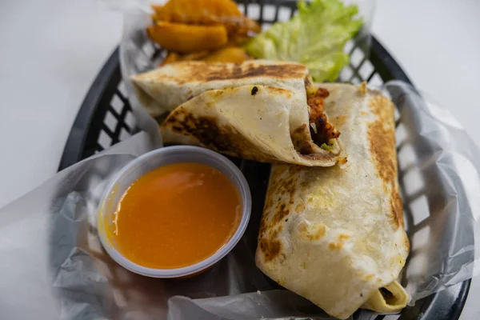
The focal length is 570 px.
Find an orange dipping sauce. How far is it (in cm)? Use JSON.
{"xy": [176, 215], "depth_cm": 27.8}
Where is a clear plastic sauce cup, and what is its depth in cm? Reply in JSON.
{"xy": [149, 166], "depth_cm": 30.1}
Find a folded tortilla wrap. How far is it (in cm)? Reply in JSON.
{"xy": [242, 110], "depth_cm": 25.8}
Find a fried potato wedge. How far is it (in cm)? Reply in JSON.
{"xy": [188, 37], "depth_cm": 36.2}
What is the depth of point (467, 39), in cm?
42.1
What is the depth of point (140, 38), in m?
0.377
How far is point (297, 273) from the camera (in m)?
0.248
